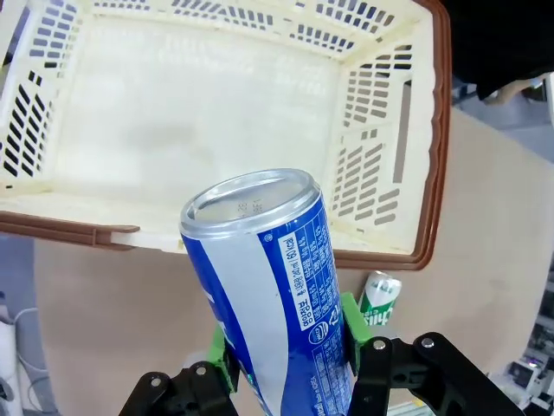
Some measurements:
Query: Give the range difference of the green can located at (x=378, y=299) relative to the blue-and-white can located at (x=269, y=287). In inches, please. Just the number.
Result: 14.0
Query: Give the range difference of the spot at pixel (x=383, y=249) relative to the spot at pixel (x=318, y=310). In inches, please. Just the number.
Result: 7.0
Query: Give the range difference of the spot at pixel (x=72, y=68) relative to the spot at pixel (x=306, y=363). In inches, please. Just the number.
Result: 7.4
Query: Roughly how far is the spot at pixel (x=383, y=249) from the blue-and-white can located at (x=269, y=287) in the actual scene? In inches, please. Just the number.
Result: 8.4
